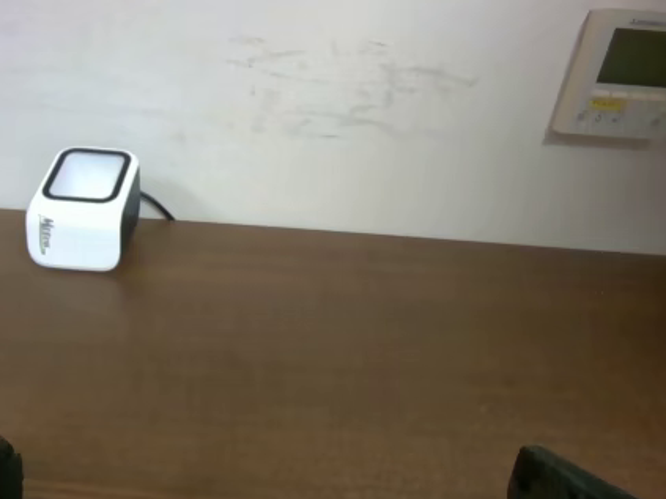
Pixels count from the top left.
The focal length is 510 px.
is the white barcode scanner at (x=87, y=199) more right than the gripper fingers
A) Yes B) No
B)
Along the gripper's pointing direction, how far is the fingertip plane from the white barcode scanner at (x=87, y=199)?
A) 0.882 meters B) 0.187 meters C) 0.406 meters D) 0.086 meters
C)
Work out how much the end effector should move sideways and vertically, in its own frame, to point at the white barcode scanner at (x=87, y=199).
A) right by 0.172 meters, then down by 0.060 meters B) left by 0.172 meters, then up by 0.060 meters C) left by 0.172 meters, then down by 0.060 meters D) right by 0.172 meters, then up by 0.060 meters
C)
